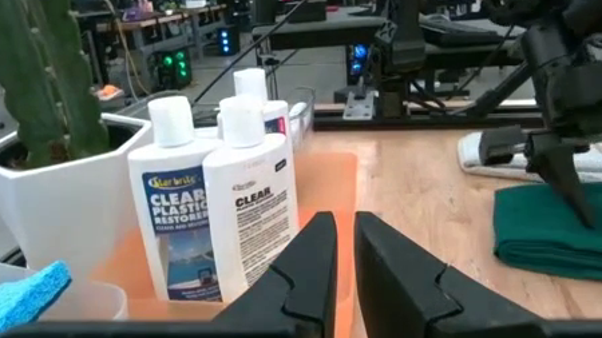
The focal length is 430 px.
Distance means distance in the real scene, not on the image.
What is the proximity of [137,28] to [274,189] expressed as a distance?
4534 mm

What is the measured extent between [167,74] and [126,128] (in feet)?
14.503

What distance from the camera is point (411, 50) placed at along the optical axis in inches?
26.91

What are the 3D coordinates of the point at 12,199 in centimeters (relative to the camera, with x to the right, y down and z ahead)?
(-20.9, 2.2, 31.1)

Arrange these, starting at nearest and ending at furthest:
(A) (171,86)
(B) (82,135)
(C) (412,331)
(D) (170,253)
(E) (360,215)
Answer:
1. (C) (412,331)
2. (E) (360,215)
3. (D) (170,253)
4. (B) (82,135)
5. (A) (171,86)

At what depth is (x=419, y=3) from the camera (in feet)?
2.126

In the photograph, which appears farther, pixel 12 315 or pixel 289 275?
pixel 12 315

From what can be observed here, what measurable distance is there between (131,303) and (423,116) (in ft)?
1.870

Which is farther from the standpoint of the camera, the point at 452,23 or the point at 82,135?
the point at 452,23

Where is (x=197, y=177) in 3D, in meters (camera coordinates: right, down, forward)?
(-0.067, 0.005, 0.283)

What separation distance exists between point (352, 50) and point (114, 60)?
155.31 inches

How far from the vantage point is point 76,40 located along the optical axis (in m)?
0.331

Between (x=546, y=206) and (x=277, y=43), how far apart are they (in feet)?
2.883

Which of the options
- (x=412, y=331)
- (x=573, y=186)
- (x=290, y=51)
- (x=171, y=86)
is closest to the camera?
(x=412, y=331)

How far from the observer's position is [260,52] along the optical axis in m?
1.206

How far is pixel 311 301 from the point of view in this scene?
0.064m

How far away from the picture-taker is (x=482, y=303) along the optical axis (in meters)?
0.062

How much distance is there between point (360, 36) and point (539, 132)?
2.534ft

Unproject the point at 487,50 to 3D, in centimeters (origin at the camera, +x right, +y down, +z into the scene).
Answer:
(46.5, -29.7, 106.4)

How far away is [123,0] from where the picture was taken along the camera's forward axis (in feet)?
14.062

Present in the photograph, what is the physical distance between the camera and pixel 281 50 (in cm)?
116.9

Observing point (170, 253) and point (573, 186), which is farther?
point (573, 186)

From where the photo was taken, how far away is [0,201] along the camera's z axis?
324 mm
